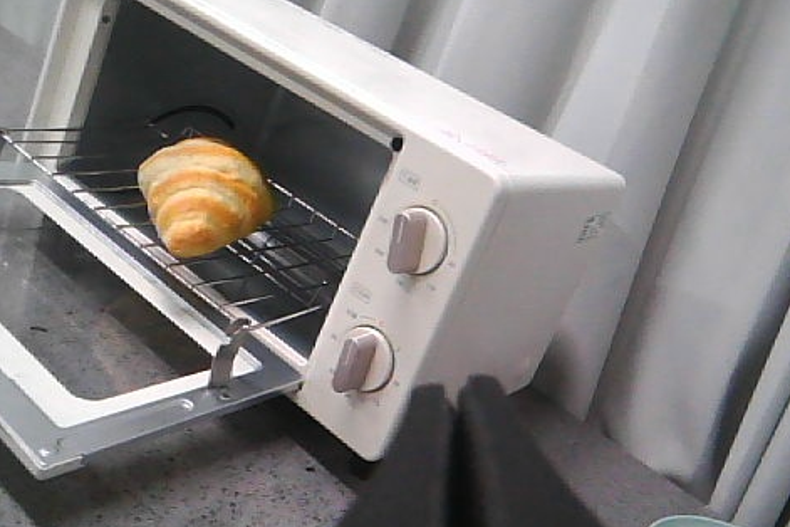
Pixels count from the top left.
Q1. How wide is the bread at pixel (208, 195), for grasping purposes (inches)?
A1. Roughly 2.8 in.

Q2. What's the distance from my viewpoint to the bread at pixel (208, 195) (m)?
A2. That's 0.487 m.

